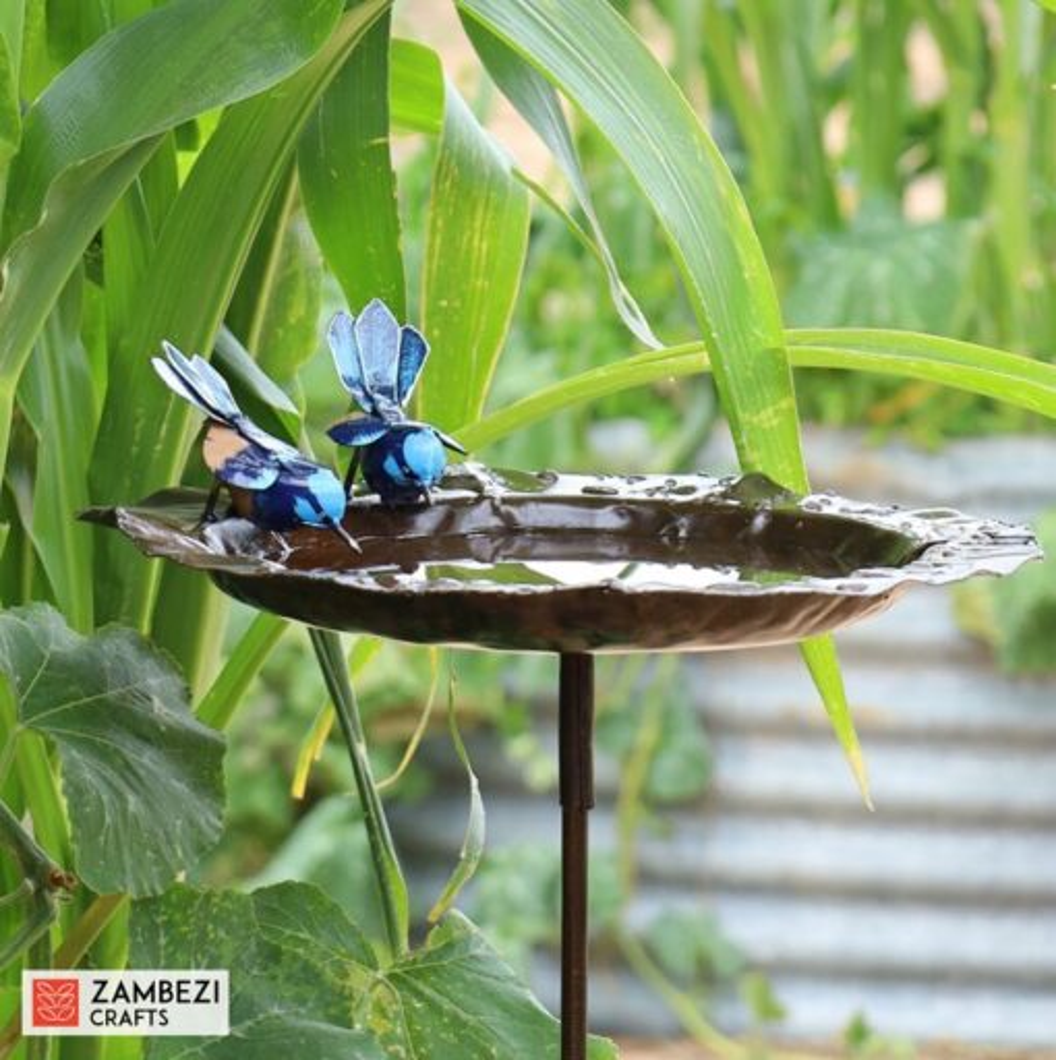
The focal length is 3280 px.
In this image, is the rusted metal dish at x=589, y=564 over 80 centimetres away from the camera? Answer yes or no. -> Yes.
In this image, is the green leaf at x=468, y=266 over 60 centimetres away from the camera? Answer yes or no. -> Yes.
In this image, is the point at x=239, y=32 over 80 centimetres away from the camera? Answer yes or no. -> Yes.
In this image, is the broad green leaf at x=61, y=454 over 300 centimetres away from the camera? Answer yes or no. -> No.
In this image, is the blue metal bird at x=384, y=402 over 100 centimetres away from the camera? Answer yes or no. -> Yes.
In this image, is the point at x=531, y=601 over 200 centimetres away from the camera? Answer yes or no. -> No.
